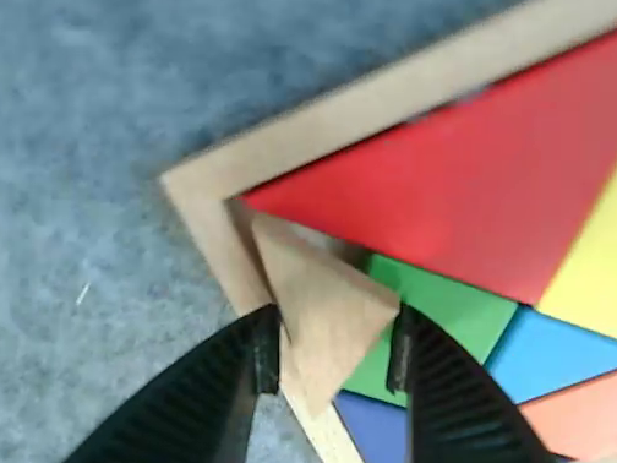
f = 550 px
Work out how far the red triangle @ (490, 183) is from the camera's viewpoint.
Looking through the camera, the red triangle @ (490, 183) is about 11.0 cm away.
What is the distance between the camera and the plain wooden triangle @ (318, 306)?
Seen from the camera, the plain wooden triangle @ (318, 306) lies at a depth of 11.7 cm.
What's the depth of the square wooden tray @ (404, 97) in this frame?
The depth of the square wooden tray @ (404, 97) is 10.5 cm.
